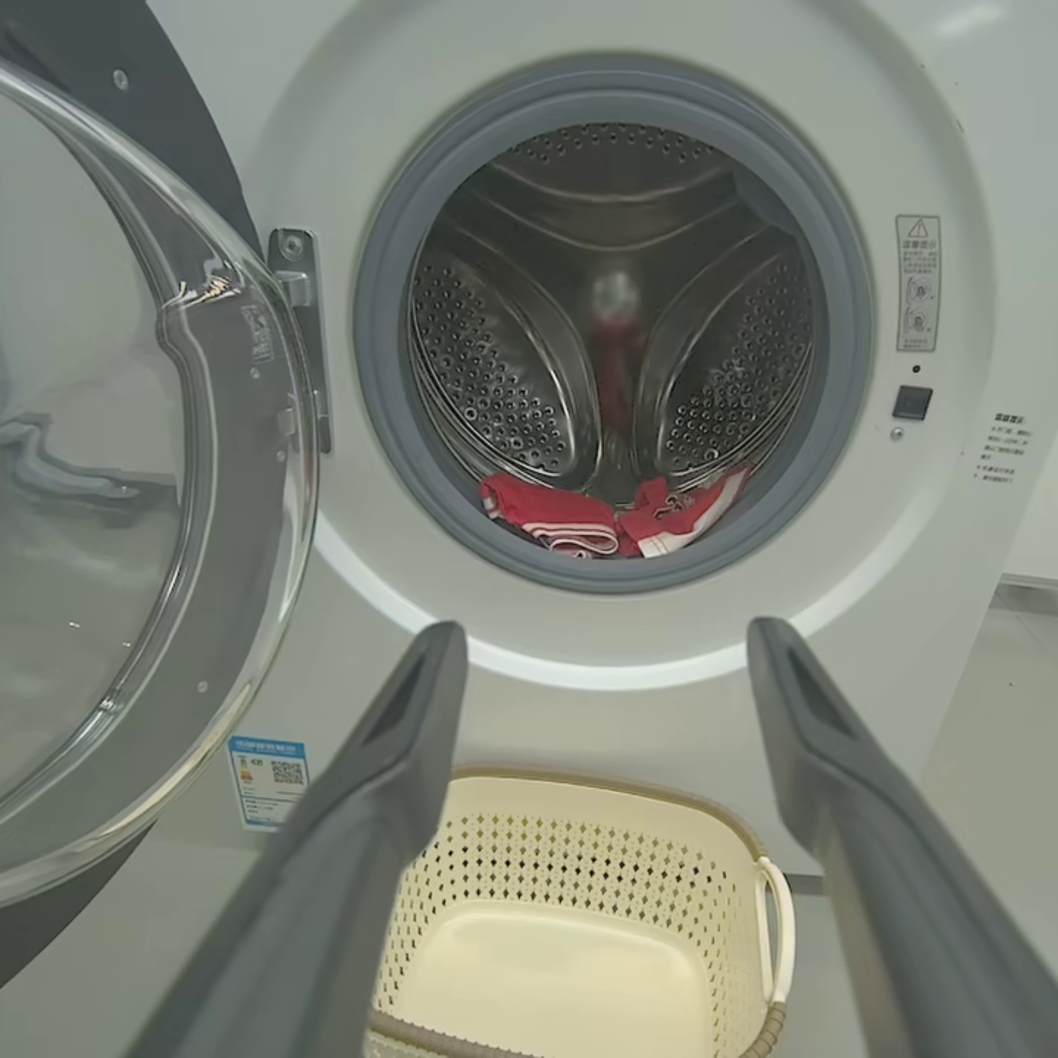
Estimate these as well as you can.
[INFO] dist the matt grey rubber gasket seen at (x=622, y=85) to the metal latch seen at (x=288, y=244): 222 mm
